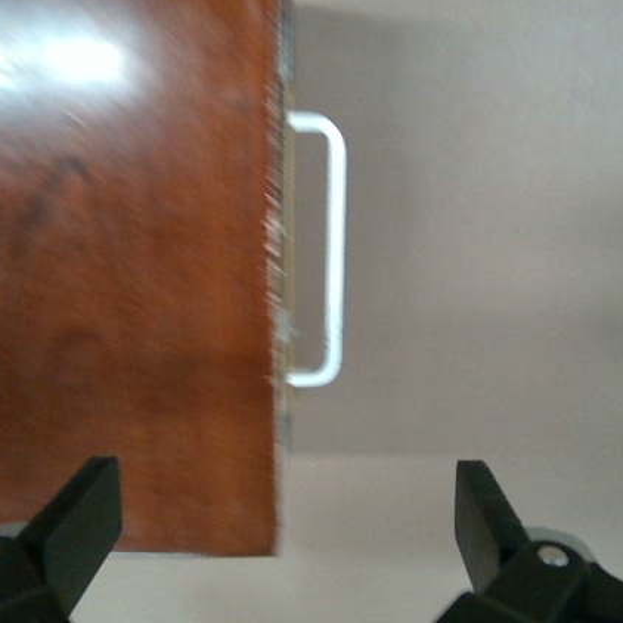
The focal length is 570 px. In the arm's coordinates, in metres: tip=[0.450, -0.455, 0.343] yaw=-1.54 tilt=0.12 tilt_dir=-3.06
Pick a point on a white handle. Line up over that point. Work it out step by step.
White handle: at (304, 121)
Going straight down, the gripper lands at: (308, 261)
Offset right in the picture ≈ 0.003 m
Offset up in the picture ≈ 0.113 m
Picture right, in the arm's axes = (cos(yaw), sin(yaw)) = (cos(-1.54), sin(-1.54)) = (0.031, -1.000)
Picture up, in the arm's axes = (-sin(yaw), cos(yaw)) = (1.000, 0.031)
Move = offset right * picture right + offset up * picture up = 0.003 * (0.031, -1.000) + 0.113 * (1.000, 0.031) = (0.113, 0.001) m
Target = tip + move = (0.450, -0.455) + (0.113, 0.001) = (0.563, -0.454) m
Length of the move = sqrt(0.113^2 + 0.001^2) = 0.113 m
Lined up before moving (within 0.02 m)? 0.113 >= 0.02, so no
